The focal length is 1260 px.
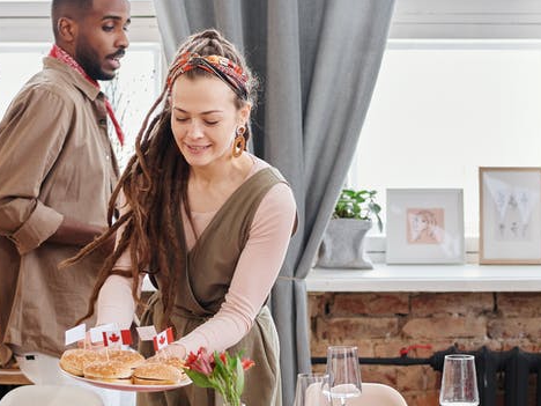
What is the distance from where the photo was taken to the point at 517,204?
4.31 meters

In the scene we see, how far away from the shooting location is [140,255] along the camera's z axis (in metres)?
2.88

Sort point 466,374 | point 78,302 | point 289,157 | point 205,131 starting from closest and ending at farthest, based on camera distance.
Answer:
1. point 466,374
2. point 205,131
3. point 78,302
4. point 289,157

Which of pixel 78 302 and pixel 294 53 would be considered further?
pixel 294 53

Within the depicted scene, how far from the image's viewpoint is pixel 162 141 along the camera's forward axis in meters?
2.98

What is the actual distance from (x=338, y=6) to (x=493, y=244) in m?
0.98

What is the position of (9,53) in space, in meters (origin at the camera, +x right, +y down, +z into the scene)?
(-0.92, -0.53, 4.60)

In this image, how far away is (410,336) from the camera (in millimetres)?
4250

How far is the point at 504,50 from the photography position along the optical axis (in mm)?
4454

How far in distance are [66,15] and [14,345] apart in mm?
911

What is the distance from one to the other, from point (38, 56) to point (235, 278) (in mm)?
2060

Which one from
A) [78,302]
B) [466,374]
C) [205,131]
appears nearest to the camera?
[466,374]

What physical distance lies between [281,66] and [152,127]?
1.19 metres

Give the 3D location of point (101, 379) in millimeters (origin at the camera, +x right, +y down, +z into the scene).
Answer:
(-331, 348, 2533)

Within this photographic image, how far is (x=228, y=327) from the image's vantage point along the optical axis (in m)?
2.75

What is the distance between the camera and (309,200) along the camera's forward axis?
418cm

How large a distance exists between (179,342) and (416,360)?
1.62 metres

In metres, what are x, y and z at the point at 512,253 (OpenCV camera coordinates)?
(0.84, 0.18, 4.29)

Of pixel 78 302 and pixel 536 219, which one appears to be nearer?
pixel 78 302

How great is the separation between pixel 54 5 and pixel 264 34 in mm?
890

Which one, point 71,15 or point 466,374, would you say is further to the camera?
point 71,15

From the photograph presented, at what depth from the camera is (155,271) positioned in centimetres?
290

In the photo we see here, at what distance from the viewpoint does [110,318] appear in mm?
2862
